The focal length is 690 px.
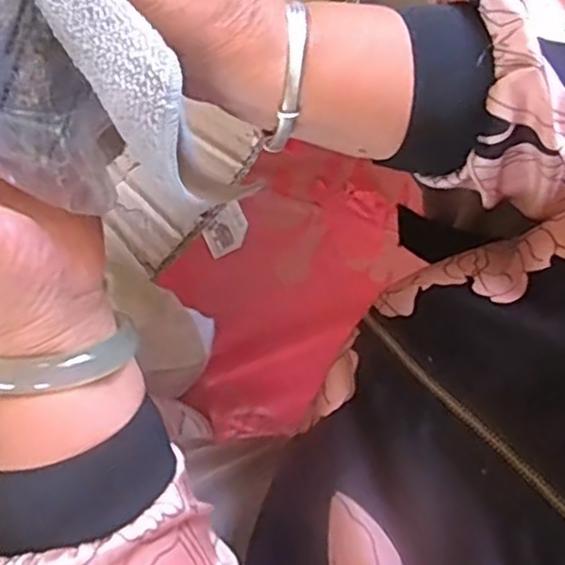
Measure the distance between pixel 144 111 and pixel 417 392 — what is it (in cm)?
16.9

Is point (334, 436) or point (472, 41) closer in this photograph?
point (472, 41)

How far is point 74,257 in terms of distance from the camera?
280 millimetres

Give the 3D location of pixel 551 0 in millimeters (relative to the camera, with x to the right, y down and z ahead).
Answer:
(118, -124, 288)

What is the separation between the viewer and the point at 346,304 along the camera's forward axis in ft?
2.713

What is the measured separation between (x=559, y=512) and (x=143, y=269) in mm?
225

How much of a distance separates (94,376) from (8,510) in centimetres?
5.9

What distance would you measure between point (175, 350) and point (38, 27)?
214mm

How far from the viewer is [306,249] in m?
0.824

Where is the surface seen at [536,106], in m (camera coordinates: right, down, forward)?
(0.102, -0.072, 0.271)

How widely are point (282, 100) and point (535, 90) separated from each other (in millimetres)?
100

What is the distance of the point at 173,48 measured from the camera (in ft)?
0.769

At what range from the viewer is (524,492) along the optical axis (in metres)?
0.254

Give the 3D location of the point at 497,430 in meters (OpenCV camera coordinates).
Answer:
(0.080, 0.052, 0.275)

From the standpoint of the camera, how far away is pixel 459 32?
10.89 inches

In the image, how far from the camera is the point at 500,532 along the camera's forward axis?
0.253m

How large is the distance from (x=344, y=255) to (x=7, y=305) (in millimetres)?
597

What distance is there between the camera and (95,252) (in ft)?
0.961

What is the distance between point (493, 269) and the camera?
34.0cm
